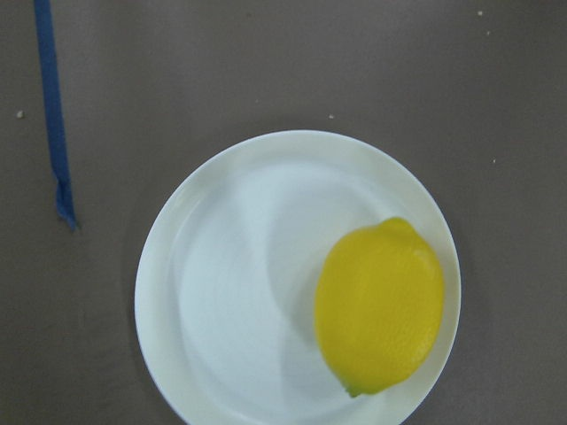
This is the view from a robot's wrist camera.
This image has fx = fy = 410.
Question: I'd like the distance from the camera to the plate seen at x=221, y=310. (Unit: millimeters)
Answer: about 241 millimeters

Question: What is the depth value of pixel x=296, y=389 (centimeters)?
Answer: about 24.6 centimeters

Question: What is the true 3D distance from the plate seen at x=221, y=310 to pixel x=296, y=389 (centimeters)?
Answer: about 6.5 centimeters

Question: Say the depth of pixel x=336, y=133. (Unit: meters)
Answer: about 0.252 meters

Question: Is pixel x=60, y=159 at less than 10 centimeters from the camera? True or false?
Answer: false

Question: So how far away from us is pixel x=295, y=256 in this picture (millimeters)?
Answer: about 245 millimeters

